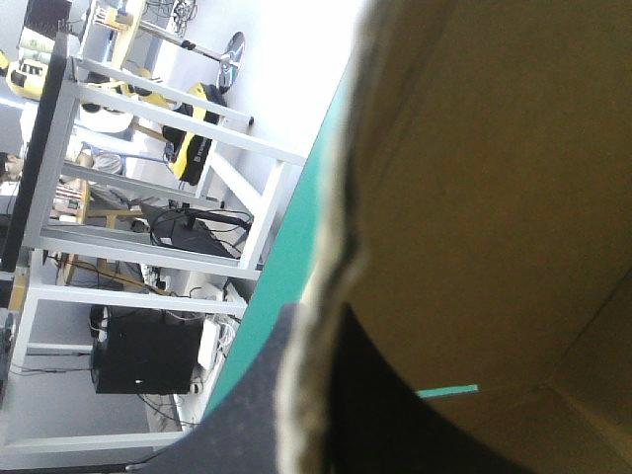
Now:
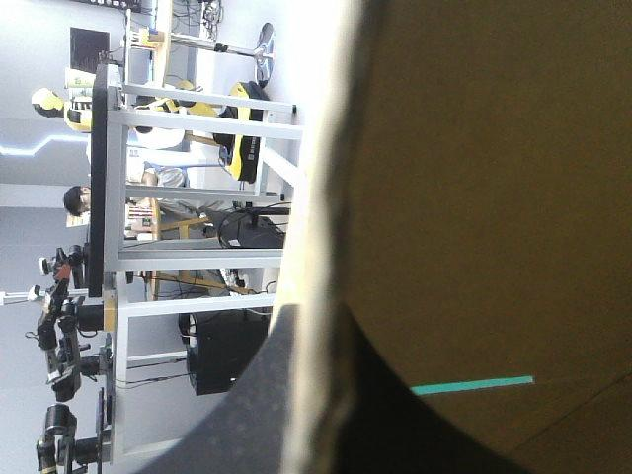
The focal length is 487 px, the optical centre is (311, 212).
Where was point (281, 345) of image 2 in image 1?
on the gripper
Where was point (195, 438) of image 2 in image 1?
on the gripper
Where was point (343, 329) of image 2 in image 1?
on the gripper
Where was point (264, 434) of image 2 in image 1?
on the gripper
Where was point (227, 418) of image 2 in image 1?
on the gripper
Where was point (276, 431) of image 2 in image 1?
on the gripper
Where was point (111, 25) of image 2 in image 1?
out of view
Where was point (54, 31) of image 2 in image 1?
out of view
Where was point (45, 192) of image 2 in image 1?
out of view
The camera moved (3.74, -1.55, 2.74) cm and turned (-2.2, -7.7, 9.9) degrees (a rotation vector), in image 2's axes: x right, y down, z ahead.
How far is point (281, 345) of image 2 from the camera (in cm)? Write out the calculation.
Match in image 1: it moves with the camera, so can't triangulate
Depth by eye ≈ 9.5 cm
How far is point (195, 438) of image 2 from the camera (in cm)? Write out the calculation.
Match in image 1: it moves with the camera, so can't triangulate
Depth by eye ≈ 6.6 cm
